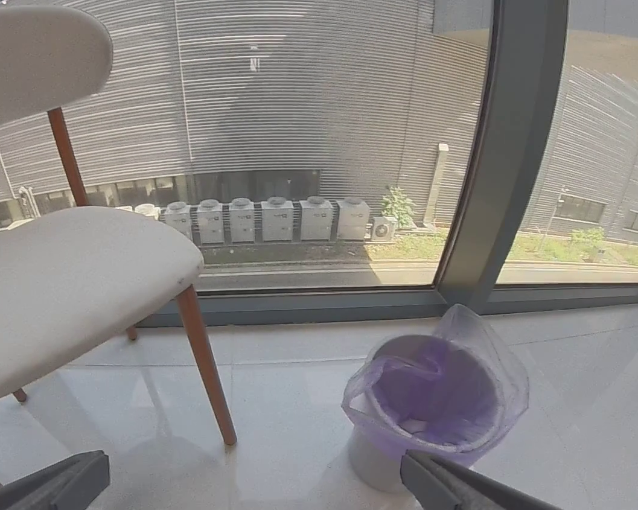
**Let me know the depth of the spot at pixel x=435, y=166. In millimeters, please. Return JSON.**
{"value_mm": 807}

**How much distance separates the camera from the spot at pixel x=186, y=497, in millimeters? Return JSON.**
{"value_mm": 411}

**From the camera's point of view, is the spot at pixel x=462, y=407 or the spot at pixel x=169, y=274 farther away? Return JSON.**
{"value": "spot at pixel x=462, y=407"}

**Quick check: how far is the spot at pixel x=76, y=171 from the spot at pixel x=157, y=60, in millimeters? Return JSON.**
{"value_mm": 296}

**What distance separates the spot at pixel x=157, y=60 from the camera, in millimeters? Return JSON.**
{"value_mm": 560}

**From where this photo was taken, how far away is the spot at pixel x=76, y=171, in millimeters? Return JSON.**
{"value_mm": 466}

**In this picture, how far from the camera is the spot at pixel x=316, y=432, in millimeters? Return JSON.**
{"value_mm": 572}

